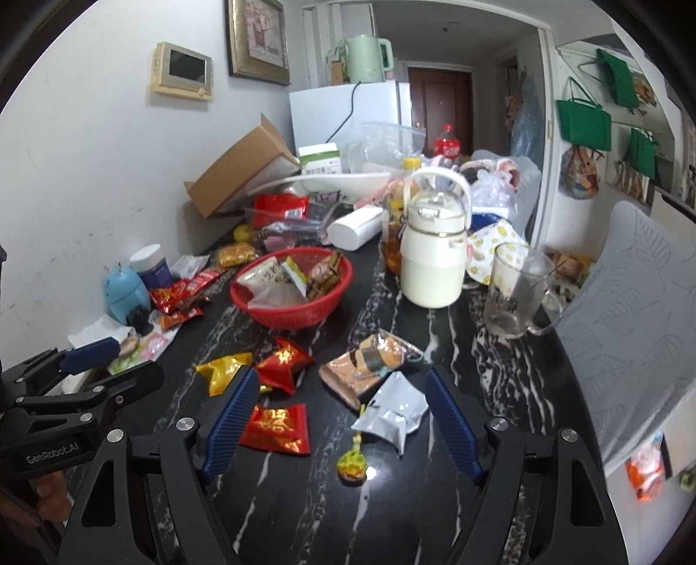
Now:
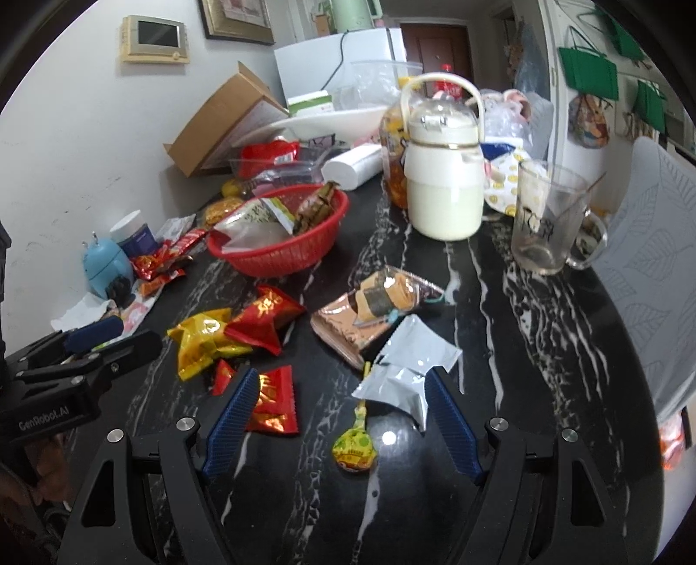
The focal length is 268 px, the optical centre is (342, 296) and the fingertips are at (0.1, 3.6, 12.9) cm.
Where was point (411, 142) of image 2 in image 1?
[408, 225]
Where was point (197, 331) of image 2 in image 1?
[226, 371]
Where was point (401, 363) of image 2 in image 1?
[387, 407]
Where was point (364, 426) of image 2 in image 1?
[360, 449]
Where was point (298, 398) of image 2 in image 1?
[309, 428]
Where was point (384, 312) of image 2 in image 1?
[376, 368]
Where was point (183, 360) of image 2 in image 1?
[214, 392]
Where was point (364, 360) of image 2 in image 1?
[360, 403]
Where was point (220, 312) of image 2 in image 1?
[244, 356]
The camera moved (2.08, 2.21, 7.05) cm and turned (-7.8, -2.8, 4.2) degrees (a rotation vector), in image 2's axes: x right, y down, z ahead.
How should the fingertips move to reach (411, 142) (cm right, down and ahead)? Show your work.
Same point in image 1: (408, 225)
Lens distortion: too large to triangulate
Depth ≈ 25.2 cm
Right of the camera ≈ 7.5 cm
Down from the camera ≈ -16.9 cm
From the fingertips = (right, down, depth) - fingertips = (7.5, -16.9, 25.2) - (0.1, 3.6, 12.9) = (7.4, -20.5, 12.3) cm
Would the fingertips close on that exact spot? no
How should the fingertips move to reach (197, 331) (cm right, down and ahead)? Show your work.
Same point in image 1: (226, 371)
Lens distortion: too large to triangulate
Depth ≈ 21.3 cm
Right of the camera ≈ -12.9 cm
Down from the camera ≈ 3.1 cm
From the fingertips = (right, down, depth) - fingertips = (-12.9, 3.1, 21.3) - (0.1, 3.6, 12.9) = (-13.0, -0.5, 8.4) cm
Would the fingertips close on that exact spot? no
